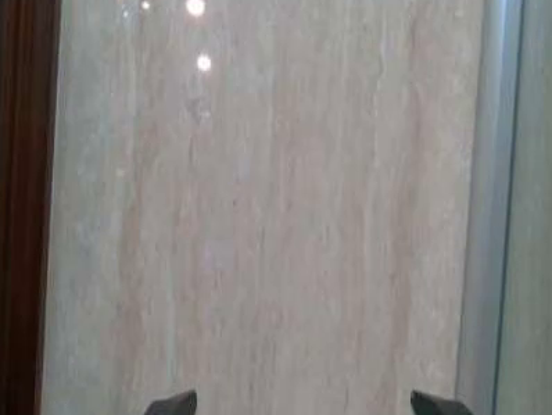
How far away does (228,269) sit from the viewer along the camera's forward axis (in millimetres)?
541

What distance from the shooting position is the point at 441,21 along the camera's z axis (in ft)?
1.94

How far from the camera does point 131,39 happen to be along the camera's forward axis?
0.54 metres

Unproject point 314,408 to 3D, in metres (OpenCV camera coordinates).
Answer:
(0.048, 0.188, 0.549)

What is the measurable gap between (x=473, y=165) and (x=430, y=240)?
9.3 cm

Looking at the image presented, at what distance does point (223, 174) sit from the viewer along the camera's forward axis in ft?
1.79

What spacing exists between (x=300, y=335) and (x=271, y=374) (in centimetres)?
5.1

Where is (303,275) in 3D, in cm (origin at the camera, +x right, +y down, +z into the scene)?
(3.4, 6.3, 55.3)

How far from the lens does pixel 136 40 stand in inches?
21.10

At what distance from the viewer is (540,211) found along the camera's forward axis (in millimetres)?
593

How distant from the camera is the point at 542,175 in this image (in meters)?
0.59

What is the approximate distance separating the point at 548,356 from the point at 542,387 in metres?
0.03

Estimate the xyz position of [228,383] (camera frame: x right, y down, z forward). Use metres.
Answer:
(-0.058, 0.160, 0.536)

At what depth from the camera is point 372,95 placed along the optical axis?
573 mm

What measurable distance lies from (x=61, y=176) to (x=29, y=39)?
0.11 m

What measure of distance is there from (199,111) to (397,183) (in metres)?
0.26

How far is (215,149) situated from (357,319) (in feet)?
0.77

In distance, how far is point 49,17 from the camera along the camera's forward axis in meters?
0.51
